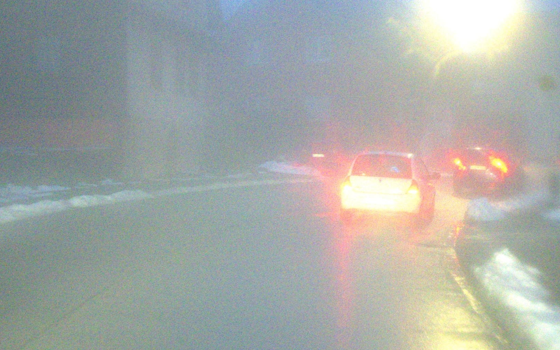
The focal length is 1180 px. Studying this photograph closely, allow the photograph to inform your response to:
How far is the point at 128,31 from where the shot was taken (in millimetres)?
32259

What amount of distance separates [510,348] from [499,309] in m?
2.16

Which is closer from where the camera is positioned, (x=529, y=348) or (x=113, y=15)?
(x=529, y=348)

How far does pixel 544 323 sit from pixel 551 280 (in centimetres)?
347

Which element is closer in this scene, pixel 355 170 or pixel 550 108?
pixel 355 170

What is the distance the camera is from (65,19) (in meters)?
32.7

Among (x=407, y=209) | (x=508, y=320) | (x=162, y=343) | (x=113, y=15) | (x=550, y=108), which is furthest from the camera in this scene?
(x=113, y=15)

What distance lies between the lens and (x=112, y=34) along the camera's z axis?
3233cm

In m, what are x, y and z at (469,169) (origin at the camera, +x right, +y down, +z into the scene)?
(5.83, -0.17, 36.43)

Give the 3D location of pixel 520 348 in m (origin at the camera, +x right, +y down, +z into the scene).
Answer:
(1.84, 1.32, 9.08)

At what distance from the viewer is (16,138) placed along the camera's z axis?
108 feet

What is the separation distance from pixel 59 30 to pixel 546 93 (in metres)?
14.3

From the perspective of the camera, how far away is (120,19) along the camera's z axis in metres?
32.2

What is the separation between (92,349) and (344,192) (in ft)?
46.5

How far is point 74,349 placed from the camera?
8.28 metres

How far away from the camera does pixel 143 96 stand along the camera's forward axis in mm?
32761

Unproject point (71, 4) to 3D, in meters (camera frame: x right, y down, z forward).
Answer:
(-5.76, -4.68, 32.51)

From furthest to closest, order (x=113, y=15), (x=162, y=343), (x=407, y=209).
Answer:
(x=113, y=15) > (x=407, y=209) > (x=162, y=343)

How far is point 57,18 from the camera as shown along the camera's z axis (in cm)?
3270

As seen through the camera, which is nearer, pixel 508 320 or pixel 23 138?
pixel 508 320

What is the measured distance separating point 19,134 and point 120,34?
400 cm

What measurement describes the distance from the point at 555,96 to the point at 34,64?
1505 centimetres

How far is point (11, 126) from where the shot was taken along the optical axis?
3292cm
